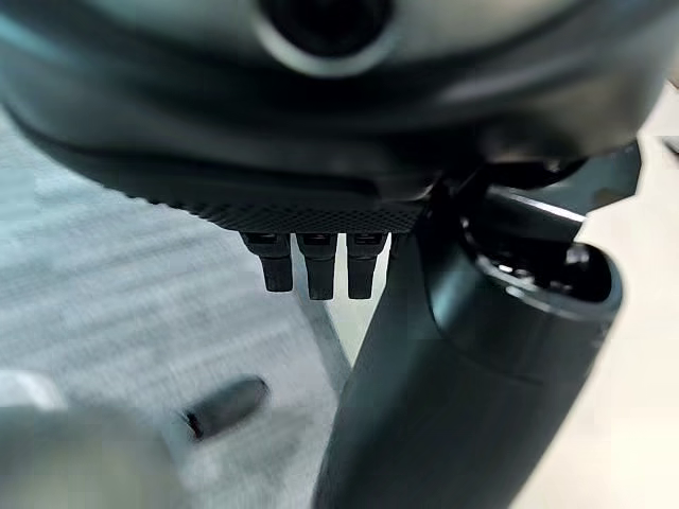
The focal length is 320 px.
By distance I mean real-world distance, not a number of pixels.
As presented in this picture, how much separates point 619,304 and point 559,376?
0.058 feet

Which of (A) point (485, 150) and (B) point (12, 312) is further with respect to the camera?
(B) point (12, 312)

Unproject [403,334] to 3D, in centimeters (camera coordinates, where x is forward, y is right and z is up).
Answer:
(7.9, 1.2, -1.7)

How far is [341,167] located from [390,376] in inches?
2.09

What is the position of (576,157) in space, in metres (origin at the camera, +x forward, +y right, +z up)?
(0.062, 0.043, 0.021)

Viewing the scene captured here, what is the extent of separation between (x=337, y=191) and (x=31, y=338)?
816 mm

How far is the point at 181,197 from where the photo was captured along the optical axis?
7.1cm

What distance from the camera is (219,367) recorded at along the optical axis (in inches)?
24.33

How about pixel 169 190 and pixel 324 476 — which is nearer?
pixel 169 190

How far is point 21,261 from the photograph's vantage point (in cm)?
65.9

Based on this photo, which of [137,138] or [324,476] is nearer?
[137,138]

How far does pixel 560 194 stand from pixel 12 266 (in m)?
0.946

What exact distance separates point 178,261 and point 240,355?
0.247m

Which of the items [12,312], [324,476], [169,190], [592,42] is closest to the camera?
[592,42]

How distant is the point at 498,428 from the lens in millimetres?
70

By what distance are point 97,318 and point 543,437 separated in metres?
0.781

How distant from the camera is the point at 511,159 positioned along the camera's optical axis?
0.199 feet

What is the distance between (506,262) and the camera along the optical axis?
0.070m

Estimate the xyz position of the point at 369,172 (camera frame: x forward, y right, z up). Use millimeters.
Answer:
(61, 3, 18)

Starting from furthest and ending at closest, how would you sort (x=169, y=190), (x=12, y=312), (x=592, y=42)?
(x=12, y=312), (x=169, y=190), (x=592, y=42)

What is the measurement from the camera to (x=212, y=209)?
7.8 centimetres

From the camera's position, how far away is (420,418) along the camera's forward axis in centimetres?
7.7

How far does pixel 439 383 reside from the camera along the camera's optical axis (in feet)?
0.236
